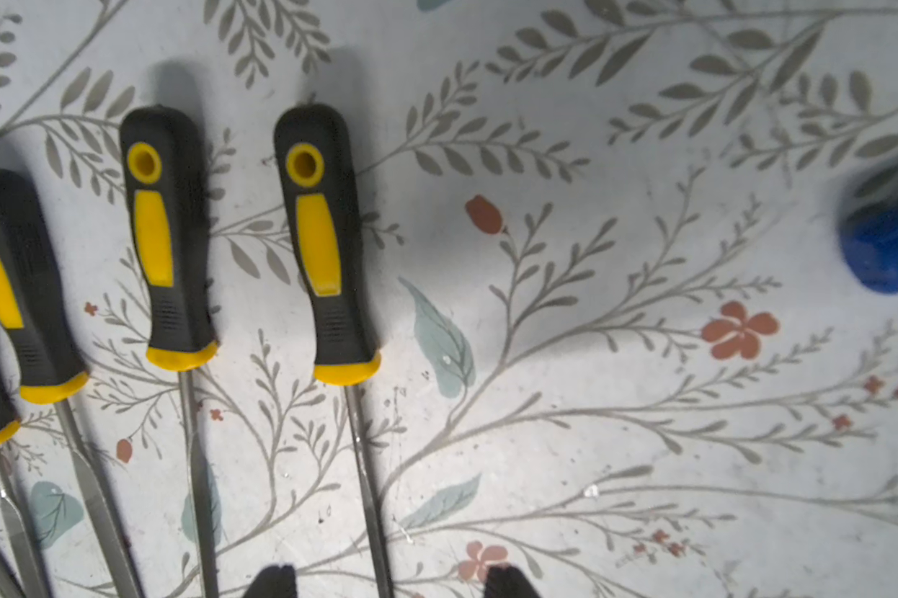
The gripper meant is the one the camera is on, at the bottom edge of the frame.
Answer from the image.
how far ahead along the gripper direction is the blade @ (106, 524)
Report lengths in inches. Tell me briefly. Close to 2.2 inches.
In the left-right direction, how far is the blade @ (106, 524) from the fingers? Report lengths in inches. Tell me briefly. Estimate: 3.9 inches left.
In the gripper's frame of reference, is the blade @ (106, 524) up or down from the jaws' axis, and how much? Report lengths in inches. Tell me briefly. You'd move 1.8 inches down.
